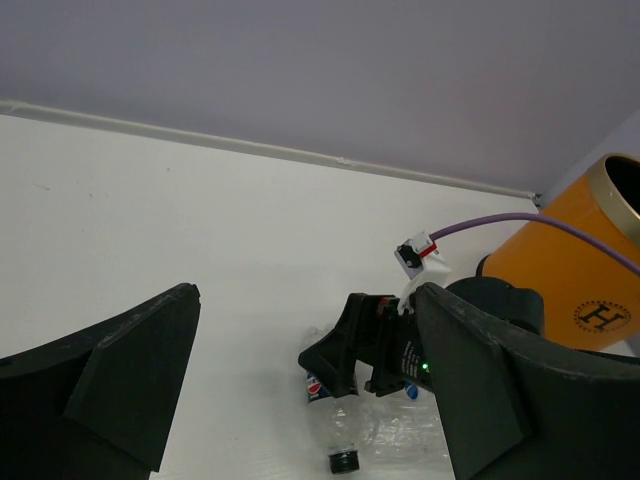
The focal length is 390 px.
Operator: Which one is less deep in the scene, the bin @ <585, 275> or the bottle @ <345, 428>?
Robot: bottle
Operator: Distance of the surface at <14, 128> from the lens (m)?
Robot: 0.535
Operator: Need depth of the surface at <509, 104> from the camera. [m]
Robot: 0.742
Operator: What is the distance between the bottle @ <345, 428> and the bin @ <585, 275>, measured point to point (m)?
Robot: 0.373
Operator: What is the distance between the camera and the surface at <326, 394> (m)?
Robot: 0.435
Operator: Depth reading at the surface at <456, 266> (m)?
Robot: 0.691
